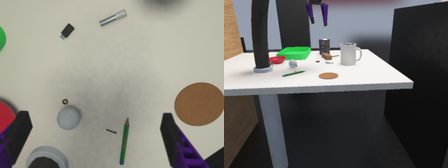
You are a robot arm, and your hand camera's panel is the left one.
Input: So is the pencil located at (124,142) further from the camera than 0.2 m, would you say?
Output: yes
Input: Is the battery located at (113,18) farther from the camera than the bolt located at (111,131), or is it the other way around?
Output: bolt
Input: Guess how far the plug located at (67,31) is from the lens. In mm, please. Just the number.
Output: 313
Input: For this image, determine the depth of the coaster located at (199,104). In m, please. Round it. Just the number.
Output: 0.34
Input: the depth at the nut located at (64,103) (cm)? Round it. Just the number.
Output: 37
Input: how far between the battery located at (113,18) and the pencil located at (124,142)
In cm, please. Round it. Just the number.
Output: 24
